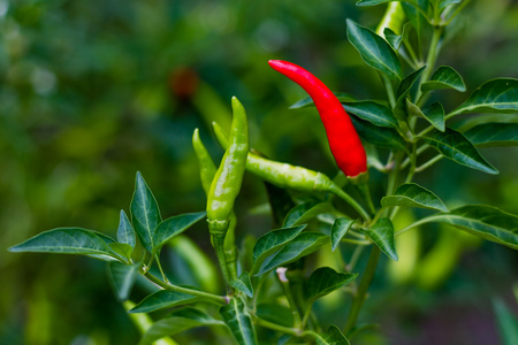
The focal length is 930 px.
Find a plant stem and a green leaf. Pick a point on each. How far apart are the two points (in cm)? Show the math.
Plant stem: pixel (187, 290), depth ≈ 32.5 cm
Green leaf: pixel (67, 243), depth ≈ 31.6 cm
Gap across the image ≈ 4.4 cm
Depth gap = 32.5 - 31.6 = 0.9 cm
Total distance = √(gap across the image² + depth gap²) = √(4.4² + 0.9²) = 4.5 cm
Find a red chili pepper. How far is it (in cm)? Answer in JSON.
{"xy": [329, 119], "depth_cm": 34.0}
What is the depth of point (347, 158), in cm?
34.7
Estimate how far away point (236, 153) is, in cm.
33.1
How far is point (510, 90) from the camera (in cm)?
33.0
